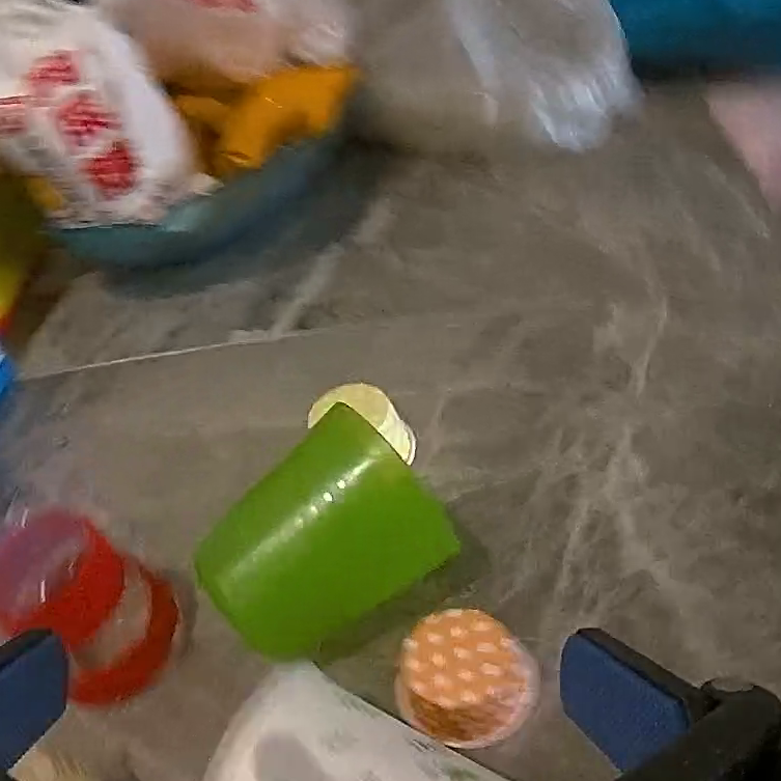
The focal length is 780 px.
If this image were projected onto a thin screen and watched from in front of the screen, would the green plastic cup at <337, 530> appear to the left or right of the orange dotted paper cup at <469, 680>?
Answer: Left.
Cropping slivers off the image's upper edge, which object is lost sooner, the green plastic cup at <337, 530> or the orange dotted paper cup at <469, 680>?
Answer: The green plastic cup.
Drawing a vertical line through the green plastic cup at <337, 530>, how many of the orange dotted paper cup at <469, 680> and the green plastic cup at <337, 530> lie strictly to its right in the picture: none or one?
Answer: One.
